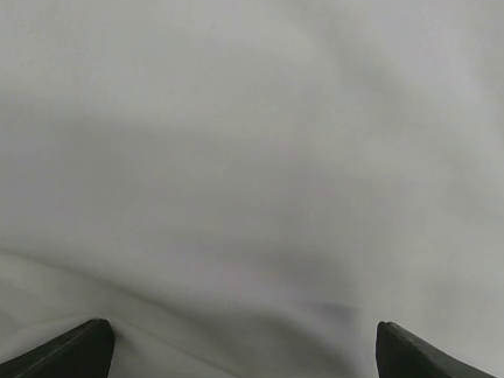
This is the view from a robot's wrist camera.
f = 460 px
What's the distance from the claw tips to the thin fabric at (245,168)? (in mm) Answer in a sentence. Measured from the fingertips, the thin fabric at (245,168) is 53 mm away.
